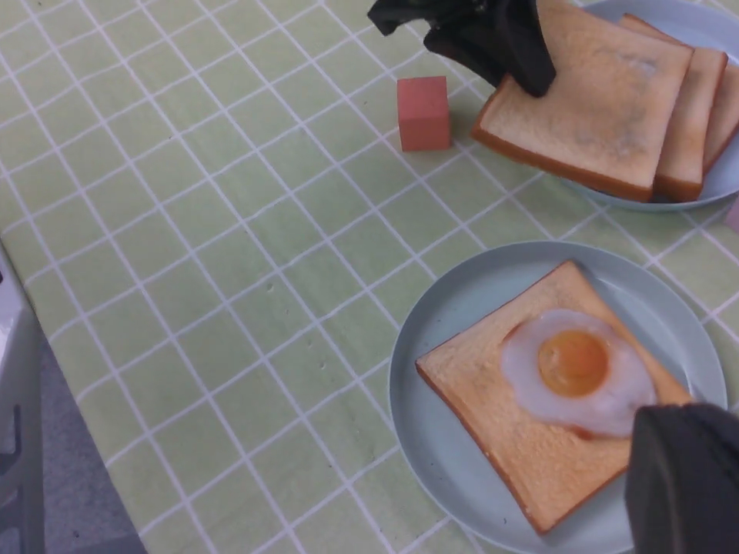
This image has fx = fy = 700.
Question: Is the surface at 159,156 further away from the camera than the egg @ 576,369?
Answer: yes

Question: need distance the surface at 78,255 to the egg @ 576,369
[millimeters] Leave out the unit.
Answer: 339

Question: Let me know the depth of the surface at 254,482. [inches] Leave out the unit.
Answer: 15.8

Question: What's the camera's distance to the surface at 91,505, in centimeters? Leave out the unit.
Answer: 109.6

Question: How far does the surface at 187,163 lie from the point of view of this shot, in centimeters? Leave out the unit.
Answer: 51.8

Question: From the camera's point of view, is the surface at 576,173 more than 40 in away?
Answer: no

